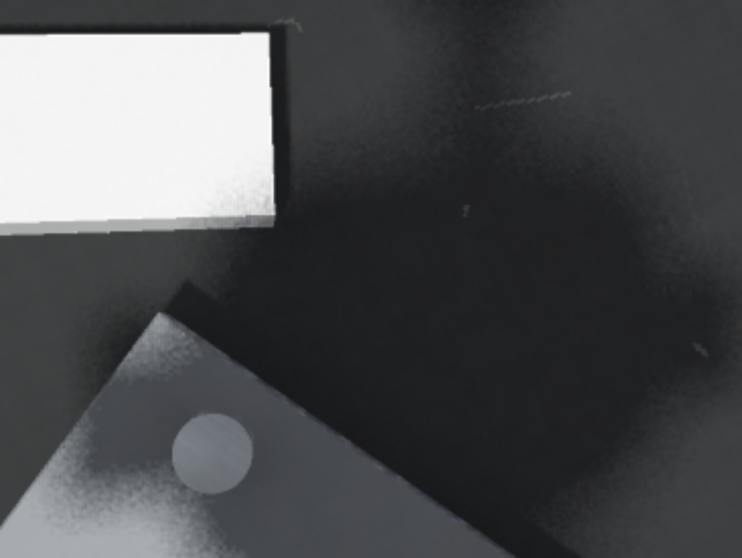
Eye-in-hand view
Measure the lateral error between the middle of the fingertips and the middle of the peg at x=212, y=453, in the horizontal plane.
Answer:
About 0.03 metres.
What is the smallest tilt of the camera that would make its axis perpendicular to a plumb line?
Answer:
About 83°.
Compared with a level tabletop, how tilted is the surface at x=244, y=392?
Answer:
About 0°.
